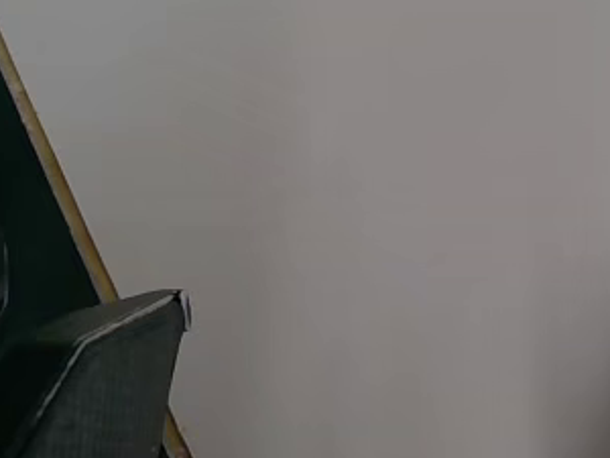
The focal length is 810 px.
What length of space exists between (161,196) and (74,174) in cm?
1.7

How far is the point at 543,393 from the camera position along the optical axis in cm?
12.1

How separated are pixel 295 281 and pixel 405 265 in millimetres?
18

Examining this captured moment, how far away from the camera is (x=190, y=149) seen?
0.15 metres

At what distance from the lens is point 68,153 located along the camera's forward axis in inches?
6.07

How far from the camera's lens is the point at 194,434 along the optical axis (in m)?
0.12

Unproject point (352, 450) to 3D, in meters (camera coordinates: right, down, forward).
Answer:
(0.007, 0.033, 0.119)

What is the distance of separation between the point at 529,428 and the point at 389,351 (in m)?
0.03

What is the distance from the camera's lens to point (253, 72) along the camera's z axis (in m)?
0.16

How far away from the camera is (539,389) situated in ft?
0.40

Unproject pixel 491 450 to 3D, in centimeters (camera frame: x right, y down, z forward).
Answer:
(2.8, 3.3, 11.8)

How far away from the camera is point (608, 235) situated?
134 mm

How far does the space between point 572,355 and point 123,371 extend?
74 millimetres

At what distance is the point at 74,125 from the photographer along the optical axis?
0.517 feet

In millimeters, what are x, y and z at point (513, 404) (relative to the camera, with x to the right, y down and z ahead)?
(32, 27, 121)

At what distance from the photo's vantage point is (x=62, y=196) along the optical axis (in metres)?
0.15
